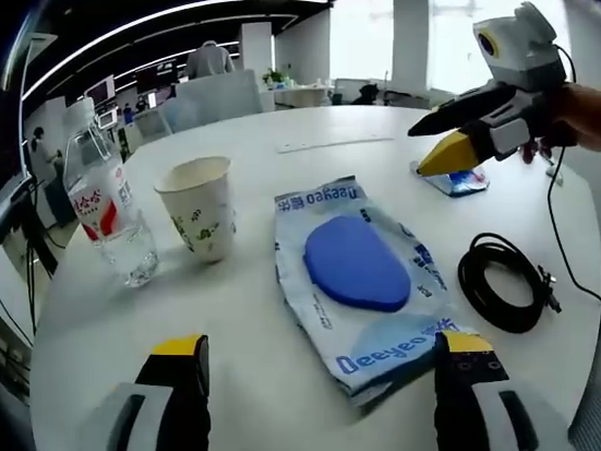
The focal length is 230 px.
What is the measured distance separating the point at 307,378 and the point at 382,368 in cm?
4.8

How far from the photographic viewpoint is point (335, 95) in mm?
2391

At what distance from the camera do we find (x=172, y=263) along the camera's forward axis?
20.6cm

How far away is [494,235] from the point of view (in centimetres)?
18.0

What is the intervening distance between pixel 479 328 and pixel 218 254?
23.1 centimetres

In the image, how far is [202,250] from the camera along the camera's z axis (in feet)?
0.625

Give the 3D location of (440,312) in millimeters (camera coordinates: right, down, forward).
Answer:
(100, 62, 136)

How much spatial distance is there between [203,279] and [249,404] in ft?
0.381

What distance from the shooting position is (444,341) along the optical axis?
0.081 metres

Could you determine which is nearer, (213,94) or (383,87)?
(213,94)

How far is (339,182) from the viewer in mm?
263

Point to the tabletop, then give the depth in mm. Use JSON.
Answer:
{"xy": [271, 407], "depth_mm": 103}

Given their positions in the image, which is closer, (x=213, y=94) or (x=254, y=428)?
(x=254, y=428)

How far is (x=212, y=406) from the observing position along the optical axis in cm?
10.1

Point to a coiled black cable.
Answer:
(502, 282)

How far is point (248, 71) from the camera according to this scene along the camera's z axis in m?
1.032

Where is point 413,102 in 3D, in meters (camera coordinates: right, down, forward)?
(1.239, -1.407, 2.098)

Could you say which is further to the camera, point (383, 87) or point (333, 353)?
point (383, 87)

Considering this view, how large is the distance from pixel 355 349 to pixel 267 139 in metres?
0.514
